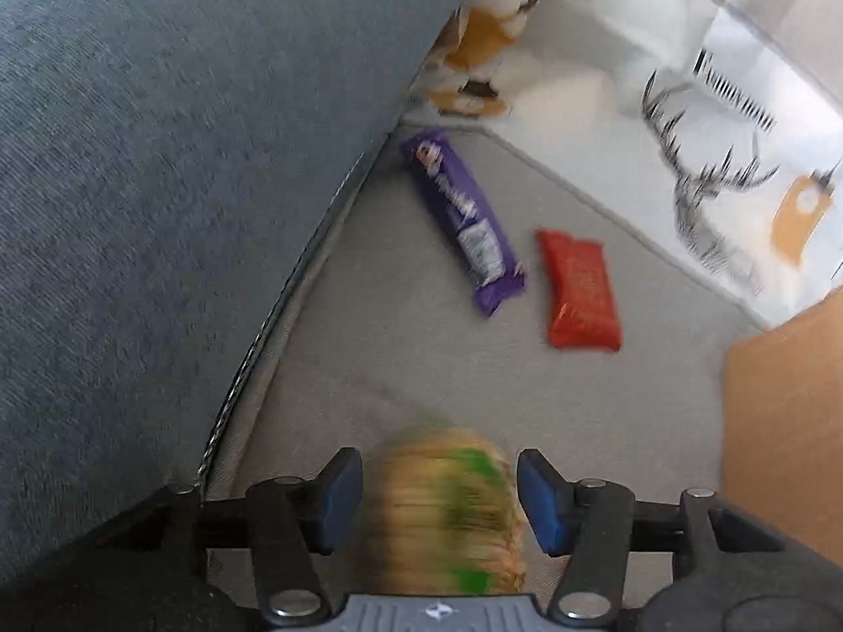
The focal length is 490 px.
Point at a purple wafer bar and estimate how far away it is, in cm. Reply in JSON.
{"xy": [461, 217], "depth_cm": 26.1}
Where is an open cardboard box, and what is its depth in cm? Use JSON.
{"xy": [835, 429], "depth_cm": 21.4}
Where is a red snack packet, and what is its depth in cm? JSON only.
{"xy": [580, 290], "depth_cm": 28.3}
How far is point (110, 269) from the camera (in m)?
0.074
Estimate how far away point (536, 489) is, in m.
0.116
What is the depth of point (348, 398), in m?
0.221
